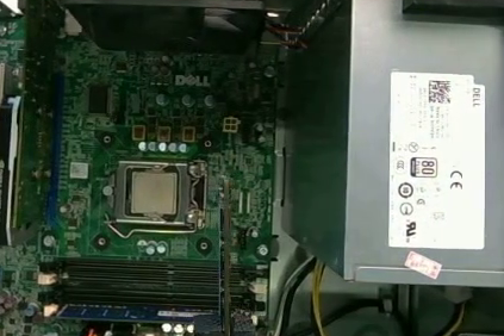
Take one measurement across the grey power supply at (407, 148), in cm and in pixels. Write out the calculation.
Real size ≈ 11.9 cm
Edges: (406, 283), (409, 16)
Size in pixels = √((409 − 406)² + (283 − 16)²) = 267 px
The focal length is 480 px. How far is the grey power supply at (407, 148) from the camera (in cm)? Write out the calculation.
Depth = focal length × real size / size in pixels = 480 × 11.9 / 267 = 21.4 cm
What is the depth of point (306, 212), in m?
0.281
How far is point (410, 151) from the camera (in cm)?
20.9
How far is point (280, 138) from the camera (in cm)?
35.8
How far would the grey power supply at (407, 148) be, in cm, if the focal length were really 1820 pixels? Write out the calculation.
Depth = focal length × real size / size in pixels = 1820 × 11.9 / 267 = 81.1 cm
